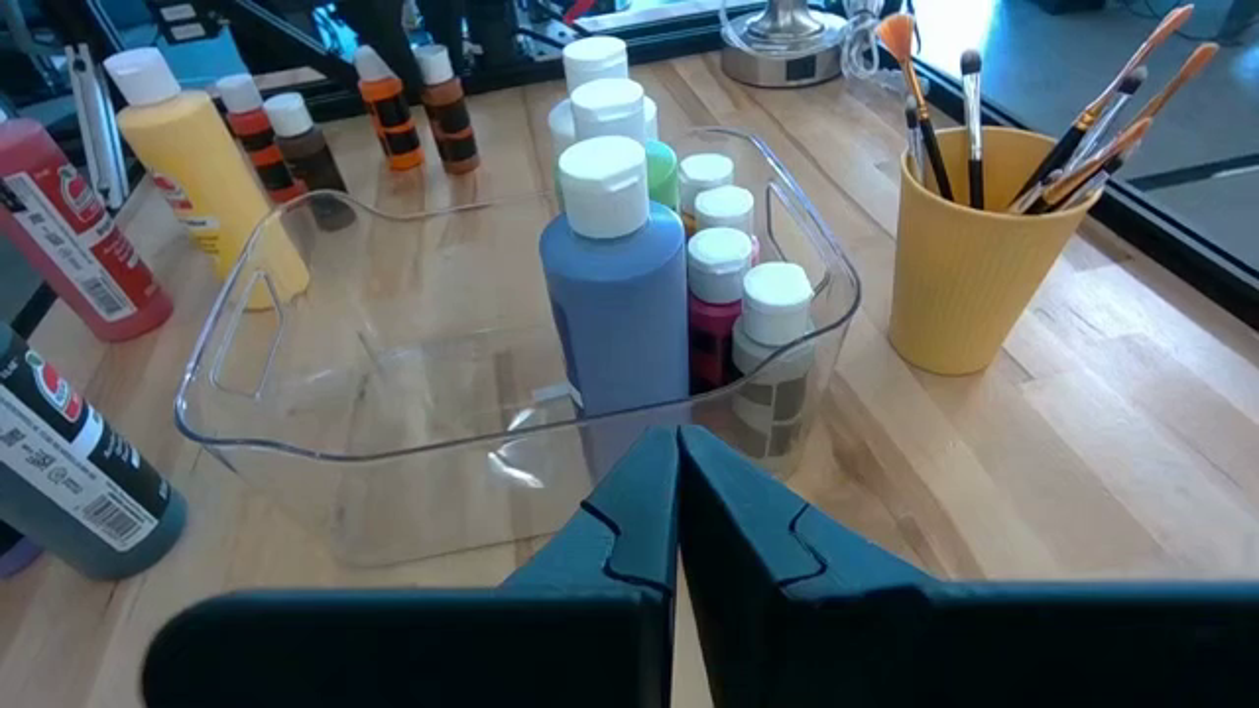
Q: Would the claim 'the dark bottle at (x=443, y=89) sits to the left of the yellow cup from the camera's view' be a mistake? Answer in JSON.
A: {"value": "no"}
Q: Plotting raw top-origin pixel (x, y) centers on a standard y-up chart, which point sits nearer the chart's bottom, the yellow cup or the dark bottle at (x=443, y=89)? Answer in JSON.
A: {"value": "the dark bottle"}
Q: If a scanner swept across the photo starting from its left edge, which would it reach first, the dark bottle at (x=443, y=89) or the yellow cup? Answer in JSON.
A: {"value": "the dark bottle"}
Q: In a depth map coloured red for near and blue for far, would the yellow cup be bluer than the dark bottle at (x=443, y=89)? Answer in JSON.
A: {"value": "no"}
